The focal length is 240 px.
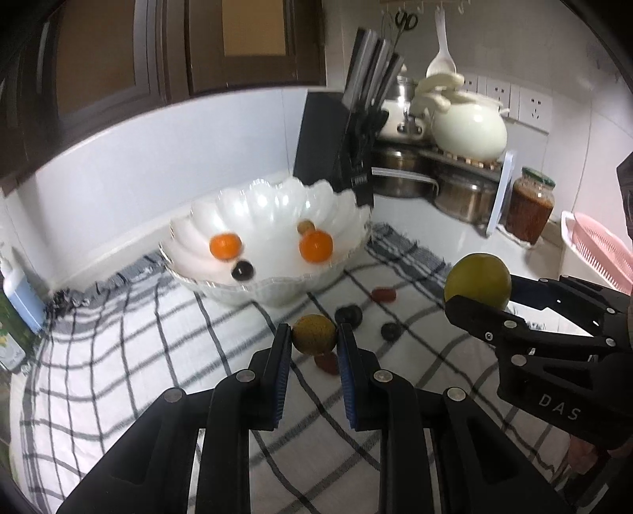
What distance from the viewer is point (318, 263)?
318 mm

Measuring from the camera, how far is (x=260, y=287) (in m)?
0.208

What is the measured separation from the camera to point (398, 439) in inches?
1.78

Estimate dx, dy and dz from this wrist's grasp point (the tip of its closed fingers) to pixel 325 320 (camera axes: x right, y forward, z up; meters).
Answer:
(0.006, -0.010, 0.009)

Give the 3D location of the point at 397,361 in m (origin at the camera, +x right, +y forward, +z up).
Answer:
(0.081, 0.214, -0.090)

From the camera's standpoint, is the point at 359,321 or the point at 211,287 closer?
the point at 211,287

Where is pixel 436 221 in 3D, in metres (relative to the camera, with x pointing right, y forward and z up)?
(0.239, 0.428, 0.092)

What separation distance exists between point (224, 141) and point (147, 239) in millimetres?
229

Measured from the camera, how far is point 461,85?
255 millimetres

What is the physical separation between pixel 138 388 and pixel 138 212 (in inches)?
11.97

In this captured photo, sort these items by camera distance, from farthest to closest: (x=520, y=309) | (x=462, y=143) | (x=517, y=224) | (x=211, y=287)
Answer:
1. (x=517, y=224)
2. (x=462, y=143)
3. (x=520, y=309)
4. (x=211, y=287)

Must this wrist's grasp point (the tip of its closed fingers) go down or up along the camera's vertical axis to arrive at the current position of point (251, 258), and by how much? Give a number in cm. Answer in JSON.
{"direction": "up", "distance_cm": 5.0}

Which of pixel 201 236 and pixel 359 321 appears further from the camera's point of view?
pixel 201 236

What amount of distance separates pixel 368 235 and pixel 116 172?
408mm

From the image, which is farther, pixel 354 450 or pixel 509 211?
pixel 509 211

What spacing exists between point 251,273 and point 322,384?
0.164 meters

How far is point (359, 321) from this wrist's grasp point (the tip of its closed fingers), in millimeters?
123

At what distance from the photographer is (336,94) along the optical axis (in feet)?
1.079

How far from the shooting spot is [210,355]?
0.227 metres

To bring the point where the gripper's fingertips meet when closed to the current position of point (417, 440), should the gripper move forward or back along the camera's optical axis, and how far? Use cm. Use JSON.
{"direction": "back", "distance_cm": 8.6}

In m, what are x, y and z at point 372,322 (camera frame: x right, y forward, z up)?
(0.063, 0.254, -0.058)

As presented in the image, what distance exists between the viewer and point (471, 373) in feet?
0.622

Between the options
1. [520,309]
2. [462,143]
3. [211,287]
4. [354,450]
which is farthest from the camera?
[462,143]

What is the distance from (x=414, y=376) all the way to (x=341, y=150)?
334 millimetres

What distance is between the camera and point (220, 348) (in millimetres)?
235

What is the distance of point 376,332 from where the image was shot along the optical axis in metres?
0.243

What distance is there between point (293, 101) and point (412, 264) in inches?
16.19
